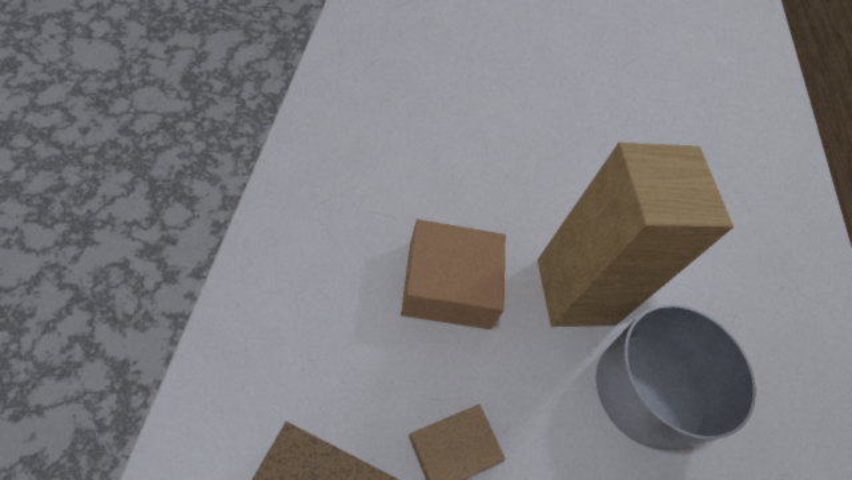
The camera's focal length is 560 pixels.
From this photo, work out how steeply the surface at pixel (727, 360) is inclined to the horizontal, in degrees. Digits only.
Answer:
87
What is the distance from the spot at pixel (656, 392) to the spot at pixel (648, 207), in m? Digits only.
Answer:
0.198
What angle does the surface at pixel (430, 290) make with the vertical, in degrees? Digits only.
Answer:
90
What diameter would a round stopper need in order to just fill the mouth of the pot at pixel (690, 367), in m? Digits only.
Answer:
0.101
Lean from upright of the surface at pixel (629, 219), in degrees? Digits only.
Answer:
0
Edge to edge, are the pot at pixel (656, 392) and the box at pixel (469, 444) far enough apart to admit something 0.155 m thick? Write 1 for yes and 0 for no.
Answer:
0
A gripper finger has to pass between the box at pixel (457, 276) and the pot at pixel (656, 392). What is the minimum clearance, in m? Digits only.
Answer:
0.094
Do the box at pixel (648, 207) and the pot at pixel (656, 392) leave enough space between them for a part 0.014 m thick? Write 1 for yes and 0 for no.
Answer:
0
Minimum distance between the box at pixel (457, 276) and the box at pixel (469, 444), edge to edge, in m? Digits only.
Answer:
0.068
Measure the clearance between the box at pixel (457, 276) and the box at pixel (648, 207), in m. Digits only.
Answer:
0.043
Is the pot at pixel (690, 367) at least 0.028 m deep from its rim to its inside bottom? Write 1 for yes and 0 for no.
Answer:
1
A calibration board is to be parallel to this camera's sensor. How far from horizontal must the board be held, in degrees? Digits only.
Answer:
32
